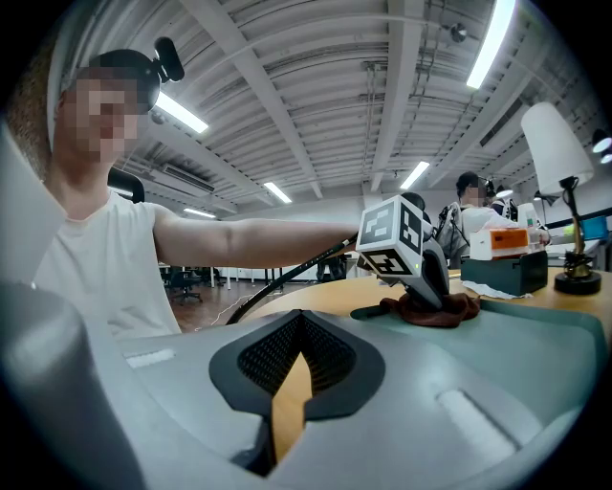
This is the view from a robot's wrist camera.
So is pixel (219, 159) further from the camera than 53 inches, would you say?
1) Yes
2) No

1

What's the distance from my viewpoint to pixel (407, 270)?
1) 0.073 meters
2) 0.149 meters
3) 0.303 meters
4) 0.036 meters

2

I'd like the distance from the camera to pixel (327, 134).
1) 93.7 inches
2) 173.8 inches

1

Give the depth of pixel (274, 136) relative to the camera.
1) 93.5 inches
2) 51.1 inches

1

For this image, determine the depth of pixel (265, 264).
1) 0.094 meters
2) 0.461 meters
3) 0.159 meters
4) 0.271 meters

4

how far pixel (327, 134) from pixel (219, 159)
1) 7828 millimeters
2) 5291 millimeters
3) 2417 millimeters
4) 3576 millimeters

3

